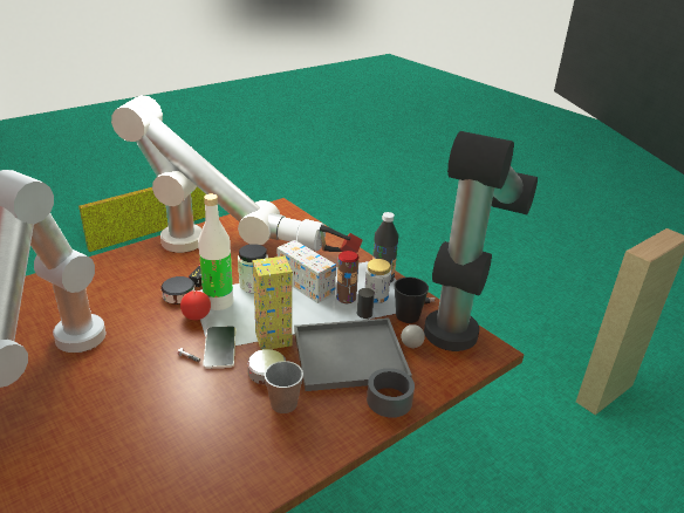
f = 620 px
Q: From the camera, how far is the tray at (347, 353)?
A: About 1.44 metres
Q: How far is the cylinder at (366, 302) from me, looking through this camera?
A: About 1.53 metres
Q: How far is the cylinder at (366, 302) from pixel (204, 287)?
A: About 0.41 metres
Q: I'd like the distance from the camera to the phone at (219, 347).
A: About 1.43 metres
